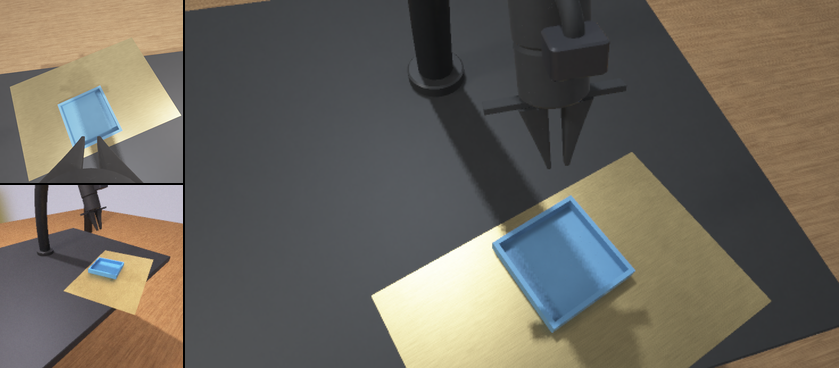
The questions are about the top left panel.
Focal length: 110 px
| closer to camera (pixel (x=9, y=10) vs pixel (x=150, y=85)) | pixel (x=150, y=85) |
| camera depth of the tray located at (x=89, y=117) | 0.308 meters |
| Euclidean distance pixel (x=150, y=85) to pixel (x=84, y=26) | 1.285 meters |
